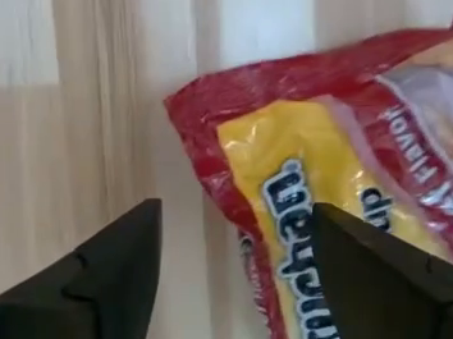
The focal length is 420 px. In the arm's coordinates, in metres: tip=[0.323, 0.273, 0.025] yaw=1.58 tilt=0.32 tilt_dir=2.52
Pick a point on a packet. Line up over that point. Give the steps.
Packet: at (392, 127)
Going straight down, the gripper lands at: (236, 215)
Gap right in the picture ≈ 0.042 m
Gap up in the picture ≈ 0.025 m
Picture right, in the arm's axes = (cos(yaw), sin(yaw)) = (cos(1.58), sin(1.58)) = (-0.009, 1.000)
Picture up, in the arm's axes = (-sin(yaw), cos(yaw)) = (-1.000, -0.009)
Move = gap right × picture right + gap up × picture up = 0.042 × (-0.009, 1.000) + 0.025 × (-1.000, -0.009) = (-0.025, 0.042) m
Target = tip + move = (0.323, 0.273) + (-0.025, 0.042) = (0.298, 0.315) m
Length of the move = √((-0.025)² + 0.042²) = 0.049 m
Already lined up (within 0.02 m)? 0.049 ≥ 0.02, so no
